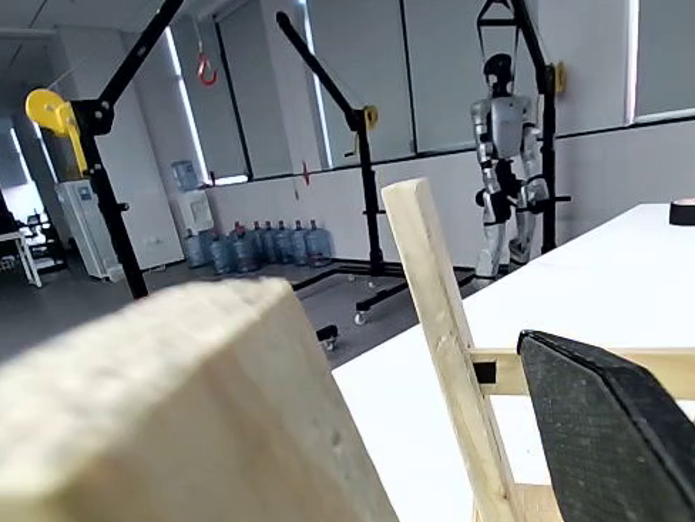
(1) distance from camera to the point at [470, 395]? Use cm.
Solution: 14.3 centimetres
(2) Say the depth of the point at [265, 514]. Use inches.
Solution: 1.9 inches
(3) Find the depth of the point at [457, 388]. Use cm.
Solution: 15.6 centimetres
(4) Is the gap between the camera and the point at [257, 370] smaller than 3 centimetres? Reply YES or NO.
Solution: NO
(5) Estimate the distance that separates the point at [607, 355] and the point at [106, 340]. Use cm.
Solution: 7.9 centimetres
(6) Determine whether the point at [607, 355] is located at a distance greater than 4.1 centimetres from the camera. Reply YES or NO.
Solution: YES
